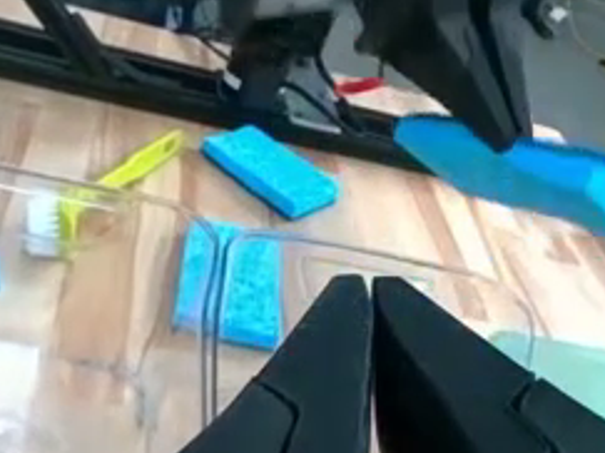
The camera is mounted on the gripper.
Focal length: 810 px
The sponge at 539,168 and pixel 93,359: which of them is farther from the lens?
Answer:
Pixel 93,359
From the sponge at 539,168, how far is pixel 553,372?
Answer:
21.5 cm
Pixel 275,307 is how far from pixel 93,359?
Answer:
12.5 cm
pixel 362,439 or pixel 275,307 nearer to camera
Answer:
Pixel 362,439
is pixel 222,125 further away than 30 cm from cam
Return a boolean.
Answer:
True
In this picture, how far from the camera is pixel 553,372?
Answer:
49.3 cm
